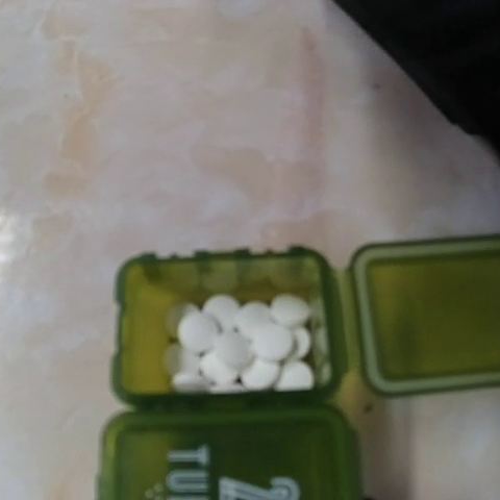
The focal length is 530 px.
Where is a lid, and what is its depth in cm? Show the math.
Position in the image: (281, 453)
Edge pixels: (102, 453), (356, 453)
Span in pixels = 356 - 102 = 254 px
Physical span ≈ 4.0 cm
Depth = focal length × physical span / span in pixels = 530 × 4.0 / 254 = 8.3 cm
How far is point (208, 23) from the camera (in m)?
0.158
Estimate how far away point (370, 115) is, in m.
0.141
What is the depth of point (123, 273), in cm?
9.7
